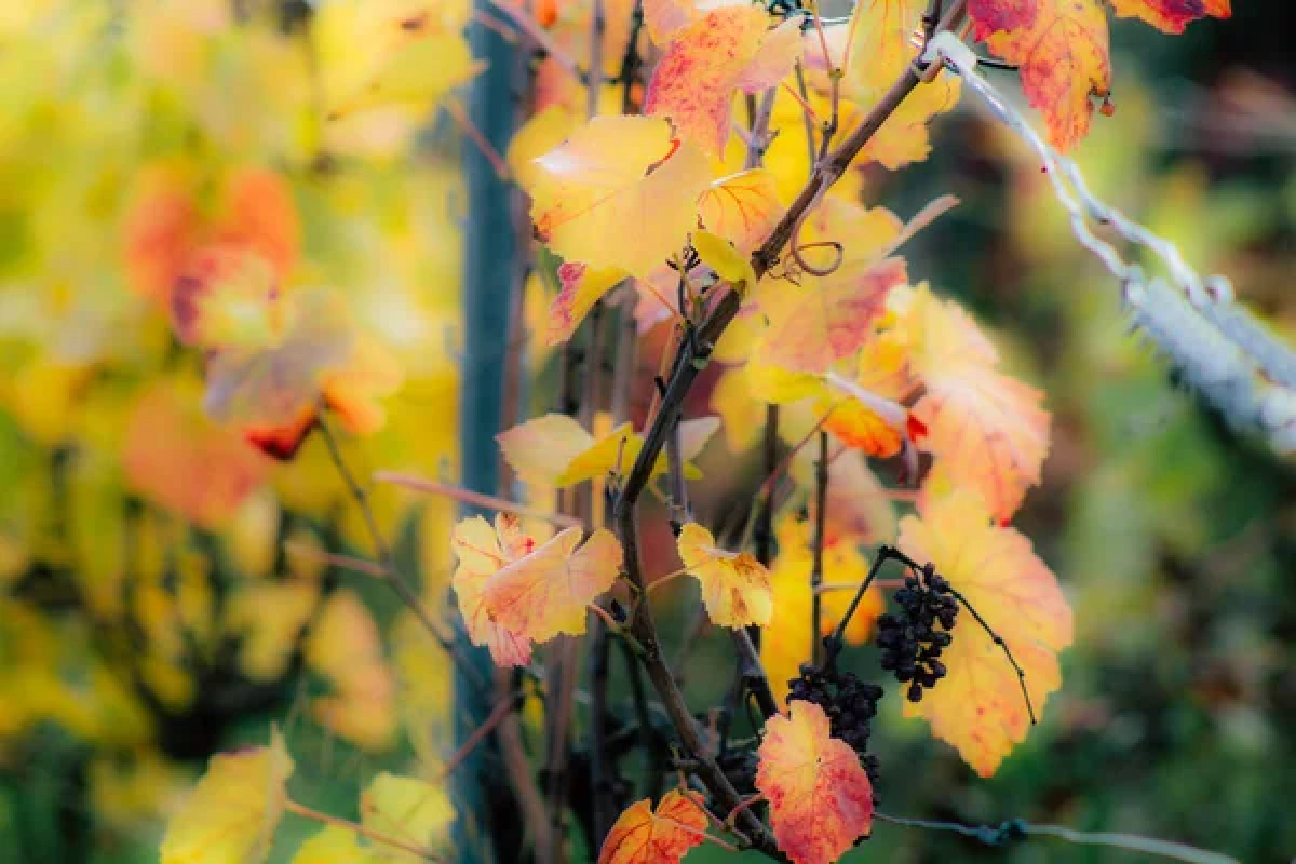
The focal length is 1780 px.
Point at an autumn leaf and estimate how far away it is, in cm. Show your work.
Position in the image: (1005, 610)
Edge pixels: (973, 493), (992, 774)
Size in the image = √((992 - 973)² + (774 - 493)²) = 282 px
True size ≈ 13.5 cm
Depth = focal length × true size / size in the image = 1780 × 13.5 / 282 = 85.2 cm
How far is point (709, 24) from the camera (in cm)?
75.3
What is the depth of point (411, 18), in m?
1.059
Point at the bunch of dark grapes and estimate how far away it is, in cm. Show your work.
Position in the image: (919, 631)
Edge pixels: (910, 700), (929, 564)
Size in the image = √((929 - 910)² + (700 - 564)²) = 137 px
True size ≈ 6.2 cm
Depth = focal length × true size / size in the image = 1780 × 6.2 / 137 = 80.6 cm
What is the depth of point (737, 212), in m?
0.755
